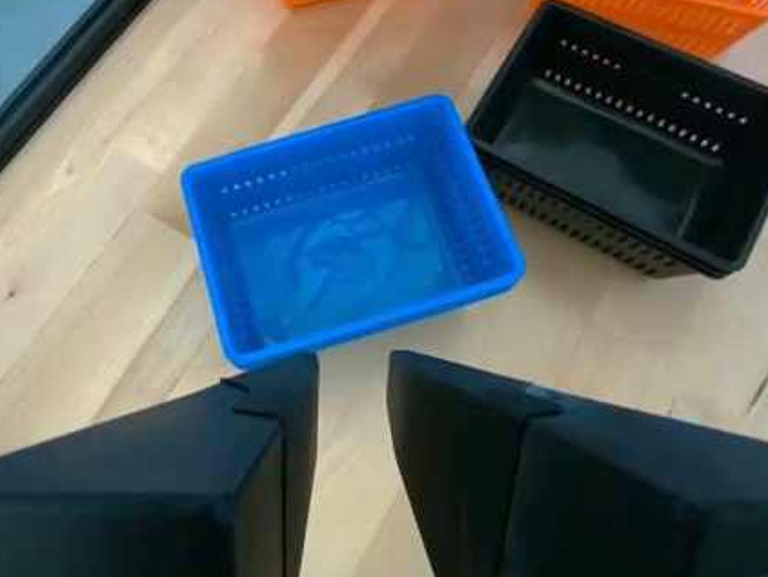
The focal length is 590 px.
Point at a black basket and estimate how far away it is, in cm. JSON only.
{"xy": [639, 144], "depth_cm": 38.8}
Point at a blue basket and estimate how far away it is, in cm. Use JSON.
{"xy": [355, 241], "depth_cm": 37.1}
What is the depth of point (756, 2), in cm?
39.7
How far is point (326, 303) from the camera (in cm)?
36.0
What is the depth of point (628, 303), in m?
0.36
